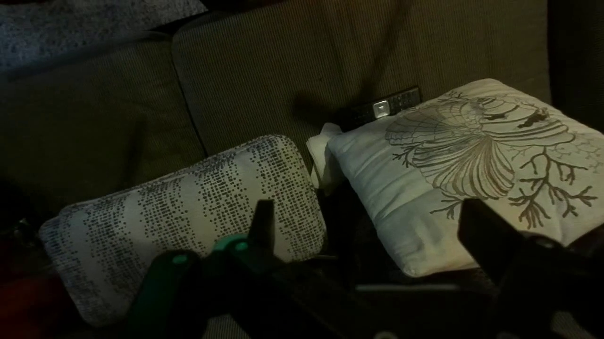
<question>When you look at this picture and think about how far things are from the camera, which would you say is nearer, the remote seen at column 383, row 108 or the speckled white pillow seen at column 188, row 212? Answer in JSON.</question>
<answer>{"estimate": "speckled white pillow"}</answer>
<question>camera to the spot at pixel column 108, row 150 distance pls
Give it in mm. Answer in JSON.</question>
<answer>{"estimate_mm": 811}</answer>
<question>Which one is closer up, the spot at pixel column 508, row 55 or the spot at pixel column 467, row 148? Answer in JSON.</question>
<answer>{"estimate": "spot at pixel column 467, row 148"}</answer>
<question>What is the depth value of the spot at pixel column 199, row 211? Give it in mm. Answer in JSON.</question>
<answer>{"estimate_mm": 677}</answer>
